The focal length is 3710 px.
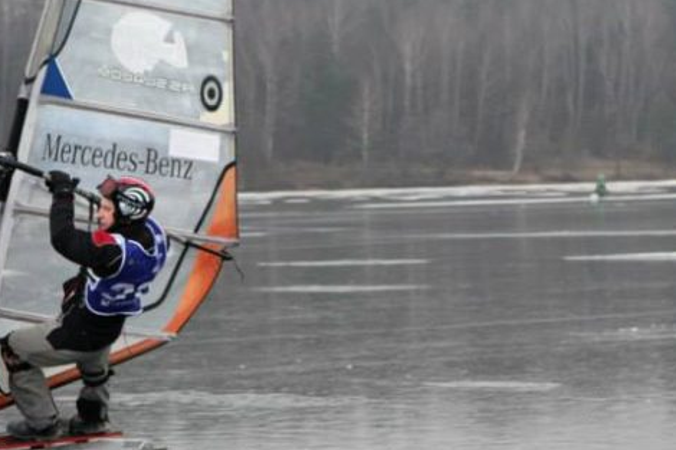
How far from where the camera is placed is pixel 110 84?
20573mm

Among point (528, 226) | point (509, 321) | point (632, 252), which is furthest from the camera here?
point (528, 226)

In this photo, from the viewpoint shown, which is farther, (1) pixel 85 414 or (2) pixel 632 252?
(2) pixel 632 252

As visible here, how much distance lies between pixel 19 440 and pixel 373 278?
27.1 m

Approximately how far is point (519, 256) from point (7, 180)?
34.0 metres

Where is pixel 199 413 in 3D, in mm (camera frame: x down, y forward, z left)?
(1198, 23549, 882)

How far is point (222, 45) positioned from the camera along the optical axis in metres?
21.4

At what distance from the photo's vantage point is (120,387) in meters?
26.7

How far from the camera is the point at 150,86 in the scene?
824 inches

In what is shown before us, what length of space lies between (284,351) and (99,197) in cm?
1164

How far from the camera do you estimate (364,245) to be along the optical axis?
62.5 meters

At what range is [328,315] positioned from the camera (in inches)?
1433

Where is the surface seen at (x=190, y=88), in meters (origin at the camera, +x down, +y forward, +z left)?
(-0.78, 21.24, 0.84)

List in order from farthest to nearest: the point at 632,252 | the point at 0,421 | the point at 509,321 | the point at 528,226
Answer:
the point at 528,226 > the point at 632,252 > the point at 509,321 > the point at 0,421

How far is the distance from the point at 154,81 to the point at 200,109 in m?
0.55

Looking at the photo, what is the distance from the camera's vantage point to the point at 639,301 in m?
38.1

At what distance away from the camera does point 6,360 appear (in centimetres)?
1893

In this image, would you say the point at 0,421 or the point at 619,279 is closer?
the point at 0,421

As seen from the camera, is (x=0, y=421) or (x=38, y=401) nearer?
(x=38, y=401)

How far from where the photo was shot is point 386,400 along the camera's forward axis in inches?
956

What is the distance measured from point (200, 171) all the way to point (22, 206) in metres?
1.36

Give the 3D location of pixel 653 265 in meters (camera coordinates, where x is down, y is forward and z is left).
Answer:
(0.53, 48.71, -4.14)

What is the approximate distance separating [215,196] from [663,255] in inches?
1257
